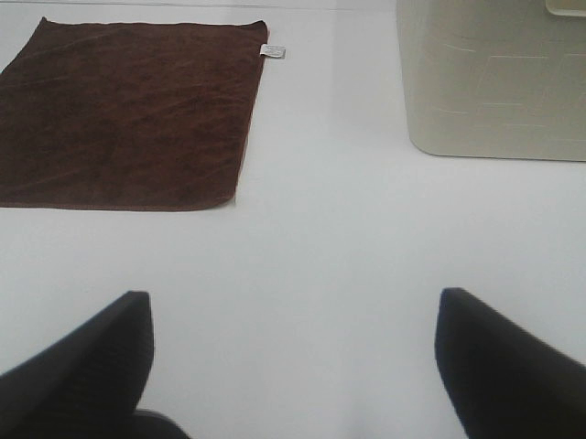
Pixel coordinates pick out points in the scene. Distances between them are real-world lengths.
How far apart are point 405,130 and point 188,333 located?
0.312m

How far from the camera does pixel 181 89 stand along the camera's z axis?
555 millimetres

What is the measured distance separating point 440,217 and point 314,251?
0.125 metres

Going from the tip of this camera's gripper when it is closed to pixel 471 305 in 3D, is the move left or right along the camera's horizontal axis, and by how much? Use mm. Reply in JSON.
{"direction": "right", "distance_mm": 40}

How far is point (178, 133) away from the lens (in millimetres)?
506

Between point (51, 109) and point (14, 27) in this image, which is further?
point (14, 27)

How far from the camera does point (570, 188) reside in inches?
17.76

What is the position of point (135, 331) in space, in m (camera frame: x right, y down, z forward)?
(-0.036, 0.030, 0.106)

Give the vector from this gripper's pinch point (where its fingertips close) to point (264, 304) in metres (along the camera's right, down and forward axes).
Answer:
(-0.024, 0.052, 0.258)

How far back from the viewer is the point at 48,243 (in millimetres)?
419

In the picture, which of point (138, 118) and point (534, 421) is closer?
point (534, 421)

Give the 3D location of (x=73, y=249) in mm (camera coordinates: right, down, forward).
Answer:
(-197, 41, 415)

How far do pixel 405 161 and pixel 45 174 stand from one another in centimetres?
36.9

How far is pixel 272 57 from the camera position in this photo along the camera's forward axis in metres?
0.599

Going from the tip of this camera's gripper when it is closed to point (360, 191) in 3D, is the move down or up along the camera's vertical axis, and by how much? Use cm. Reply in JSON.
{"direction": "up", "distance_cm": 4.3}

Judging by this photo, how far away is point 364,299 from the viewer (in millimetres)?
379

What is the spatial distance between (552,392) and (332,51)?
1.908 feet

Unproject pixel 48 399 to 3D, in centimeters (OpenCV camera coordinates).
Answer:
(-3.8, 3.0, 7.1)

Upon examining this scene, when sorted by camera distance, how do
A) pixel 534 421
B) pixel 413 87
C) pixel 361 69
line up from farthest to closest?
pixel 361 69 → pixel 413 87 → pixel 534 421

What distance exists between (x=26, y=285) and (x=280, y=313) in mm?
218

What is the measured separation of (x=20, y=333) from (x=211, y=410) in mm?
168

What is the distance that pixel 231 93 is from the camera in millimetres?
550

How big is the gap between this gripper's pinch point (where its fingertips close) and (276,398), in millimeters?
238

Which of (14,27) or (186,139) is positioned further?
(14,27)

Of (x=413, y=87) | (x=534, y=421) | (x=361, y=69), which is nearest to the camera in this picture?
(x=534, y=421)

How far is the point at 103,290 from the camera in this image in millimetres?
389

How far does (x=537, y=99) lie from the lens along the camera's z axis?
0.404 m
